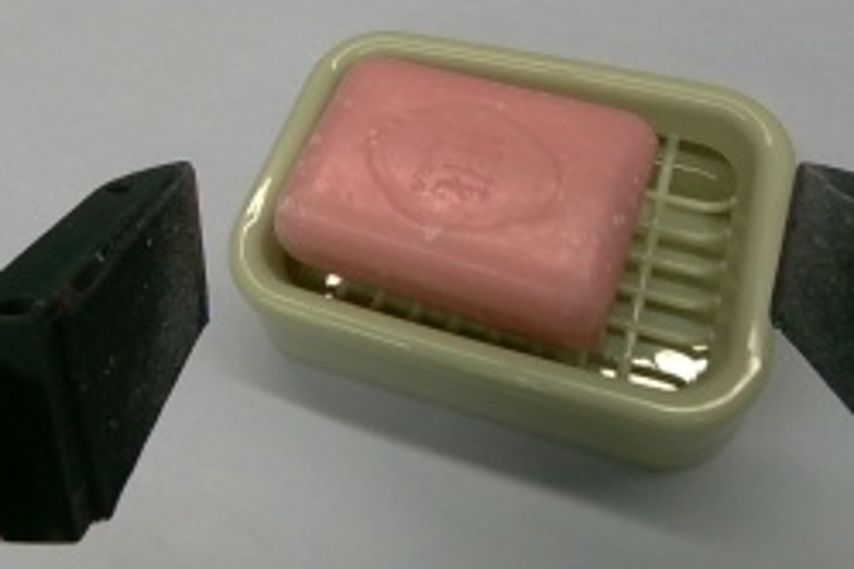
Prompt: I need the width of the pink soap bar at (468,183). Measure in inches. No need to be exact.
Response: Approximately 2 in.

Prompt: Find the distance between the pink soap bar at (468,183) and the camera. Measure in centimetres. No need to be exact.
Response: That's 16 cm.

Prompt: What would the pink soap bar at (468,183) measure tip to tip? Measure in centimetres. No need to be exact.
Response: I'd say 7 cm.

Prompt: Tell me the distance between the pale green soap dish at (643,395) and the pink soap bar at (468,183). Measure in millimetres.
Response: Estimated: 56 mm.

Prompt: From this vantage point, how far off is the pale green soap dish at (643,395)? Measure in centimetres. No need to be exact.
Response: It's 15 cm away.

